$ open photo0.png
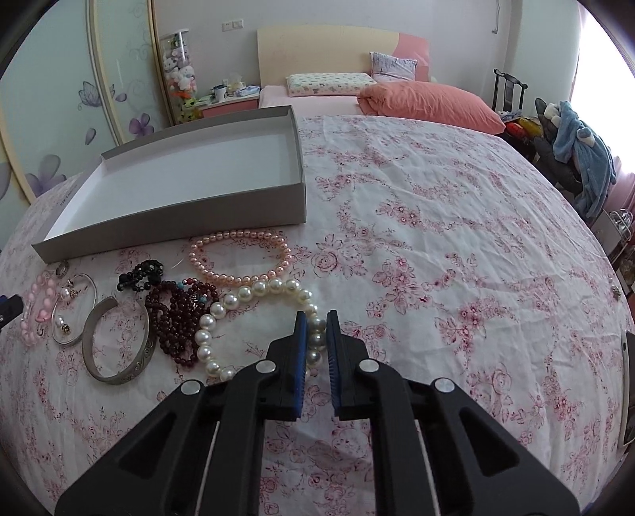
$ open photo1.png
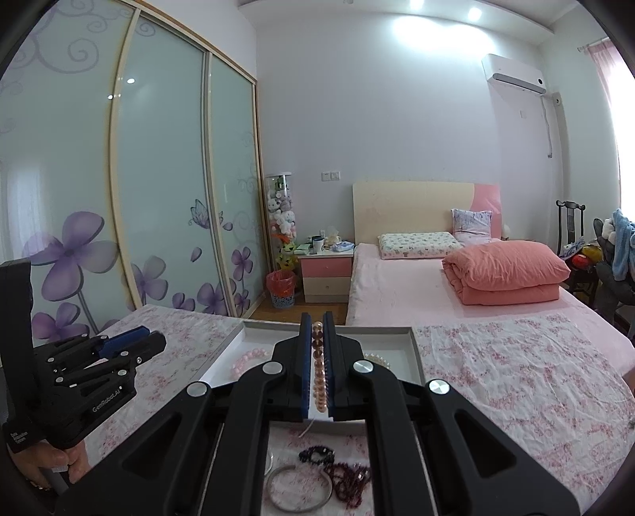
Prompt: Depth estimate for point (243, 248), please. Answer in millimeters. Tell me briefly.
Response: The z-distance from the camera to point (243, 248) is 2016 mm.

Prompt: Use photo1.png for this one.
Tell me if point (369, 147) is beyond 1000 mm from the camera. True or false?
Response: True

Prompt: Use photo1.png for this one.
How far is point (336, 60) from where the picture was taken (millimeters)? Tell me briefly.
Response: Point (336, 60) sits 1863 mm from the camera.

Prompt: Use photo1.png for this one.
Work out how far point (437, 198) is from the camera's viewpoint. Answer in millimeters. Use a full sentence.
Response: From where the picture was taken, point (437, 198) is about 2009 mm away.

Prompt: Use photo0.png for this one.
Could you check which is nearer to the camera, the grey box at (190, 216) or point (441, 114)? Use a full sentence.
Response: Comparing the grey box at (190, 216) and point (441, 114), the smaller distance from the camera belongs to the grey box at (190, 216).

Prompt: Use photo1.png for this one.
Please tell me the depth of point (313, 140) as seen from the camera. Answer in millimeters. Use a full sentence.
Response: By my estimate, point (313, 140) is 2152 mm from the camera.

